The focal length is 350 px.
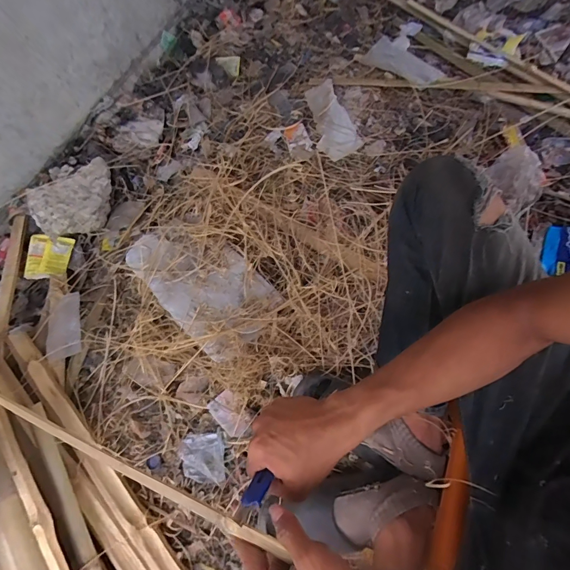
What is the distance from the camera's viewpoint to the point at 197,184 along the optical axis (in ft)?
2.85

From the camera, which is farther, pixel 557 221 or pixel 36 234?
pixel 36 234

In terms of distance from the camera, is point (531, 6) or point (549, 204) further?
point (531, 6)

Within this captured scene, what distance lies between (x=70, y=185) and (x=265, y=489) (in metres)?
0.92

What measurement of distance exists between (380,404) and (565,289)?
0.21 m

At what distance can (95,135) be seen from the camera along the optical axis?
1.03m

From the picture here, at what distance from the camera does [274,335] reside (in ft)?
2.44

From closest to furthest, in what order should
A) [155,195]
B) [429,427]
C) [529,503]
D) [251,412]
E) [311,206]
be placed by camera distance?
[529,503] → [429,427] → [251,412] → [311,206] → [155,195]

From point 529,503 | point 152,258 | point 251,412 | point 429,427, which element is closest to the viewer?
point 529,503

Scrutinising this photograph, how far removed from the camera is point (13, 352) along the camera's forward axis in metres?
0.76

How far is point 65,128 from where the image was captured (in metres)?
1.01

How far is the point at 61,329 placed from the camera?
0.80 meters

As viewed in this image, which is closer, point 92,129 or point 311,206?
point 311,206

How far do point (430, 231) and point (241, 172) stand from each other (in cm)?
52.9

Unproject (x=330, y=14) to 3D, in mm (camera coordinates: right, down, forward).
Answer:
(154, -906, 1176)

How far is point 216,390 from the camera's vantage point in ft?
2.39

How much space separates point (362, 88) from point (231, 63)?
44.8cm

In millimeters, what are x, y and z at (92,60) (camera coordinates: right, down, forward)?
(-551, -643, 1004)

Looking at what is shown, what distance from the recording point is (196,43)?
117.8 cm

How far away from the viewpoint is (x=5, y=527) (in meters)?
0.59

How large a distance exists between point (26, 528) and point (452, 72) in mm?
1431

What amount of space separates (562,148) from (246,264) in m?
0.81

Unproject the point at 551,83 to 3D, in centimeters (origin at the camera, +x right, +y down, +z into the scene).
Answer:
(71.1, -53.8, 93.8)
